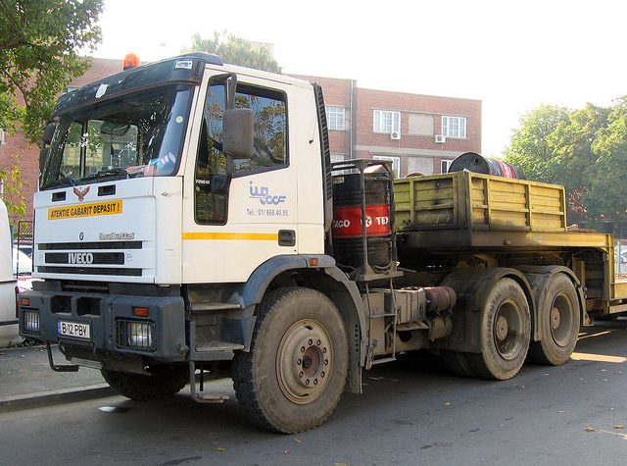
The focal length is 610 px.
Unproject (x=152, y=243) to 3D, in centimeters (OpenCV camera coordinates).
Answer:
(-122, 8, 460)

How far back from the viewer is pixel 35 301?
539 centimetres

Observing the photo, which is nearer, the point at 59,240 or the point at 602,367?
the point at 59,240

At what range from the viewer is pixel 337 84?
35.3 meters

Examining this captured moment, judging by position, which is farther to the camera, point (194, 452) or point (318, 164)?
point (318, 164)

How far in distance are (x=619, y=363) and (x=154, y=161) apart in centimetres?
722

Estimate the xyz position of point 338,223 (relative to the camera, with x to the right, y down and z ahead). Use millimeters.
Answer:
(259, -101, 6309)

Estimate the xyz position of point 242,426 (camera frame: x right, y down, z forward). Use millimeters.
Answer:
(-652, 1772, 5598)

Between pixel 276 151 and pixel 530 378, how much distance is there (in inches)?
183

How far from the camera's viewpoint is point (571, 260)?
31.4ft

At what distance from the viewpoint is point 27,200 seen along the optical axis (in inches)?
1035

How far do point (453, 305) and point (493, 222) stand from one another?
1.15 meters

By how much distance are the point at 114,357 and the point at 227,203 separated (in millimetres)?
1575

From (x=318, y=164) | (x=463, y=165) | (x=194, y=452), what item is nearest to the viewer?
(x=194, y=452)

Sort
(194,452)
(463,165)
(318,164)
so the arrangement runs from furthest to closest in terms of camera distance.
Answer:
(463,165)
(318,164)
(194,452)

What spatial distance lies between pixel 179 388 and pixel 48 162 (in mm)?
2695

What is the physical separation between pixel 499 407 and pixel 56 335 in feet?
14.2

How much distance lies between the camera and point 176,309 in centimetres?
452

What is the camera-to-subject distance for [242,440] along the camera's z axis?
516 centimetres

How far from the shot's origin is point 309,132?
5.66 m

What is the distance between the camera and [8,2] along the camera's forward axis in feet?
28.2

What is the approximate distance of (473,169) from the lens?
8039 millimetres

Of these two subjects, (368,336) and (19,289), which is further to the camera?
(19,289)
